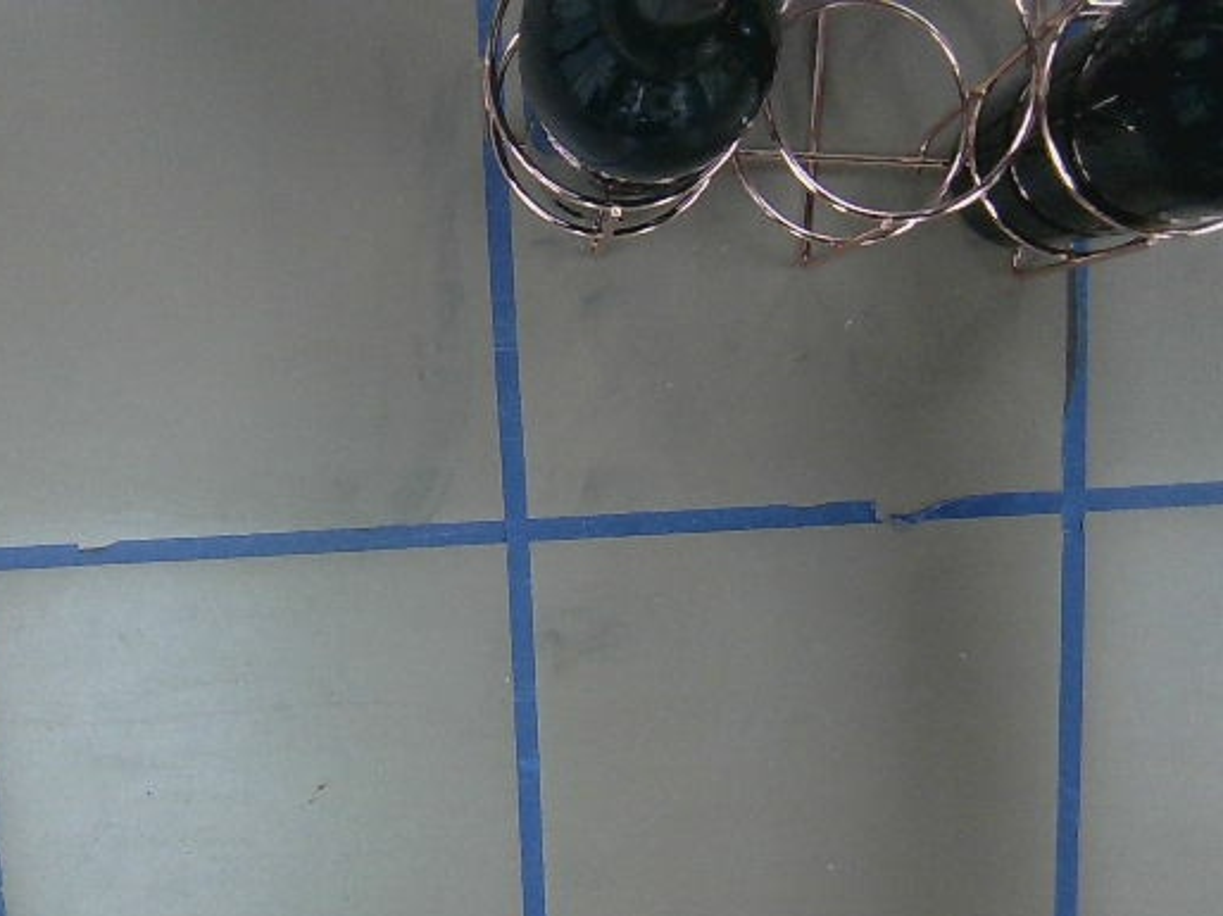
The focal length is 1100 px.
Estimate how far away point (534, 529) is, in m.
0.473
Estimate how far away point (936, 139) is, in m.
0.448
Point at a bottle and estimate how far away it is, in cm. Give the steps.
Position in the image: (641, 89)
Edges: (524, 91), (764, 91)
Apparent size = 764 - 524 = 240 px
Real size ≈ 6.5 cm
Distance = focal length × real size / apparent size = 1100 × 6.5 / 240 = 29.8 cm
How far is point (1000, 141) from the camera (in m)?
0.390
